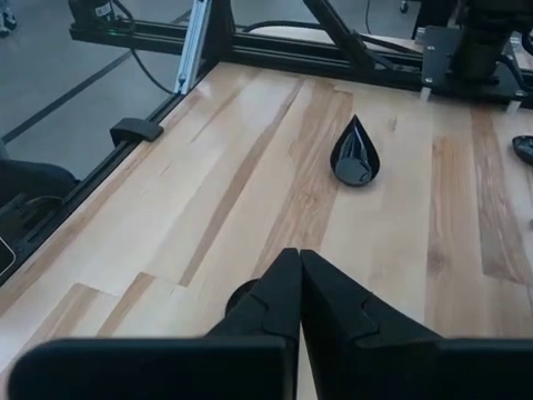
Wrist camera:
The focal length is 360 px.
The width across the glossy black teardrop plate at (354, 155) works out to five centimetres.
